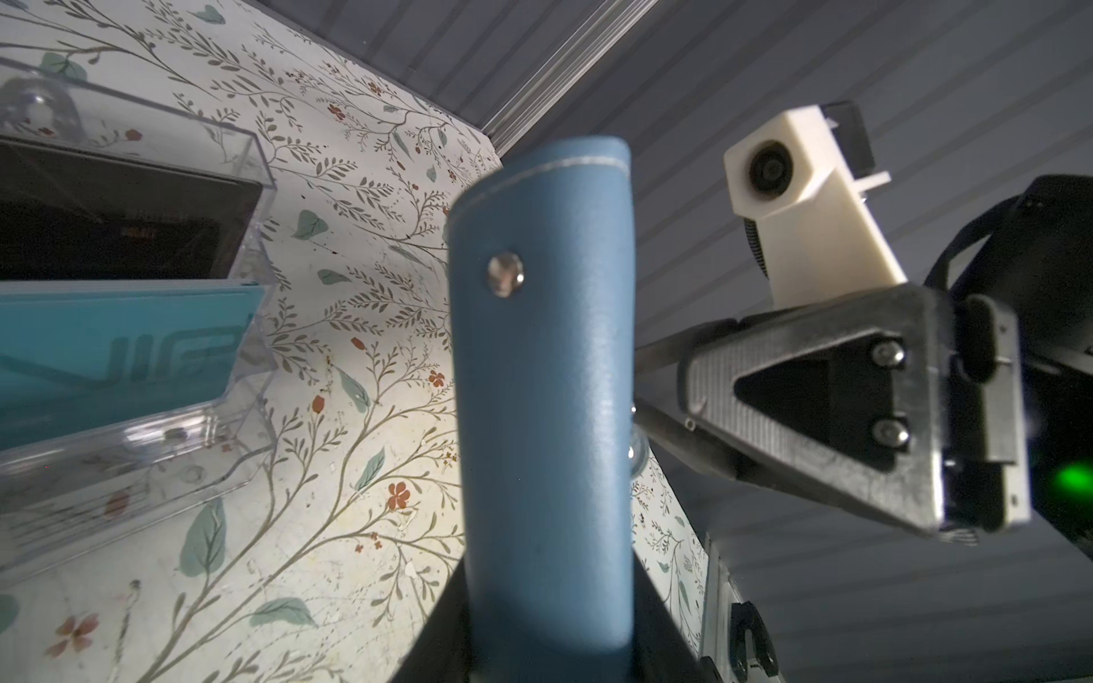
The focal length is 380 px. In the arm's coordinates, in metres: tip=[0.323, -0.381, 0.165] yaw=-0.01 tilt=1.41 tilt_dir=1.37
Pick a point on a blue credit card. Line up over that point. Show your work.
Blue credit card: at (111, 352)
Spot straight below the gripper: (269, 666)
Error right in the image ~ -0.102 m
Error up in the image ~ 0.050 m
Image right, in the arm's axes = (cos(yaw), sin(yaw)) = (cos(-0.01), sin(-0.01)) = (1.000, -0.010)
Image up, in the arm's axes = (-sin(yaw), cos(yaw)) = (0.010, 1.000)
Move = error right * image right + error up * image up = -0.102 * (1.000, -0.010) + 0.050 * (0.010, 1.000) = (-0.101, 0.051) m
New position = tip + move = (0.323, -0.381) + (-0.101, 0.051) = (0.222, -0.330) m
Length of the move = sqrt((-0.101)**2 + 0.051**2) = 0.113 m
Lined up to begin with (within 0.02 m)? 0.113 >= 0.02, so no
